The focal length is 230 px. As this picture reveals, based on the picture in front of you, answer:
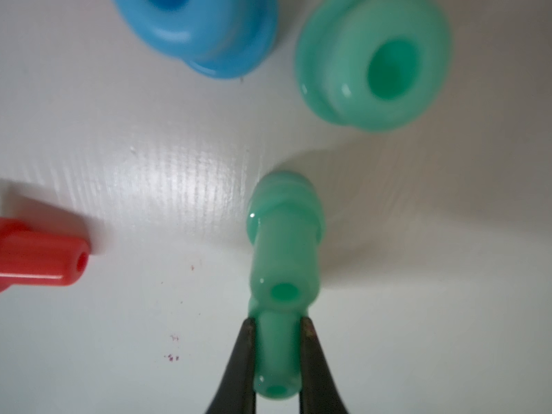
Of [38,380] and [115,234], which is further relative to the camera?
[38,380]

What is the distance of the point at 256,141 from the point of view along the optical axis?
7.8 cm

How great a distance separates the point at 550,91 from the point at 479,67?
0.086ft

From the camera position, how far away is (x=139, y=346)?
137 millimetres

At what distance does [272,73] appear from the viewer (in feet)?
0.224

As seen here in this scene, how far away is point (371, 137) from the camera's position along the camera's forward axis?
3.09 inches

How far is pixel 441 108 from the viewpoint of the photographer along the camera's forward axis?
0.075 metres

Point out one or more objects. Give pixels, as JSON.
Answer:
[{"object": "green stamp", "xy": [283, 229]}]

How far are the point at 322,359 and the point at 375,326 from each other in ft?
0.266

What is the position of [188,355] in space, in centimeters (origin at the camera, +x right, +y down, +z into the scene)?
(-5.3, 8.4, 14.3)

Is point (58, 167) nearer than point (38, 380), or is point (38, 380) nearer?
point (58, 167)

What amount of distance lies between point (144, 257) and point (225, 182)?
0.053m

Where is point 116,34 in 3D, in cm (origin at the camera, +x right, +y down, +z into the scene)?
(-4.4, -4.4, 6.3)

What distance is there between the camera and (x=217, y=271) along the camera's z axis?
4.25 inches

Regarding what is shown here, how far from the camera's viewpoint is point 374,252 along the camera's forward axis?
0.104 m

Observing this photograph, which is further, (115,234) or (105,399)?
(105,399)

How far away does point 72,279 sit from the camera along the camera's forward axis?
9.1 cm

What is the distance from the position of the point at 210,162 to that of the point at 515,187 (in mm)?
116
